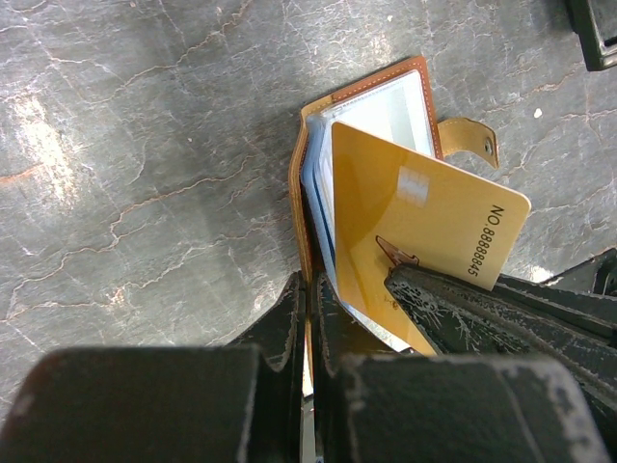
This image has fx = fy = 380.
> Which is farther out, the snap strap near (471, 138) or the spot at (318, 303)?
the snap strap near (471, 138)
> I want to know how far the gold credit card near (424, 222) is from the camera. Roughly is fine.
about 4 inches
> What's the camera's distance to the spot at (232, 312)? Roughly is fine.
about 8 inches
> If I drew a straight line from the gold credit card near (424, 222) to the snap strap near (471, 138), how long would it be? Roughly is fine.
about 5 inches
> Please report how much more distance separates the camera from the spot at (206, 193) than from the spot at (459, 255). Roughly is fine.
about 3 inches
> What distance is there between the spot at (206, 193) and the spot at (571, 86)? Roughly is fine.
about 10 inches
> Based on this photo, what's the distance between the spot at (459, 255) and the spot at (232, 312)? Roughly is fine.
about 5 inches
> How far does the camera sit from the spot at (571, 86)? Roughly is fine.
about 10 inches
